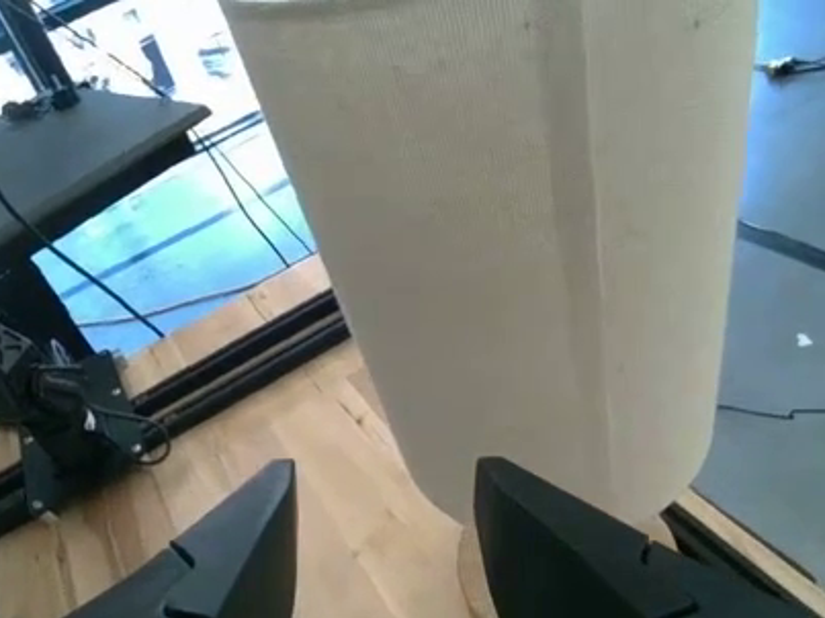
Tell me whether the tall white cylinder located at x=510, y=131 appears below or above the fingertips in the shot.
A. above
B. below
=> A.
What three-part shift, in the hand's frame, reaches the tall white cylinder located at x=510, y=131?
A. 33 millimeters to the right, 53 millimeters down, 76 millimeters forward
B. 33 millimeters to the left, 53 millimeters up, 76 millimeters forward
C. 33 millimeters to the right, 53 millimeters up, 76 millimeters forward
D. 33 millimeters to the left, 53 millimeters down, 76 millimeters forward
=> C.
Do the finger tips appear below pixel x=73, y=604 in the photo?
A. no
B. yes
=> A.
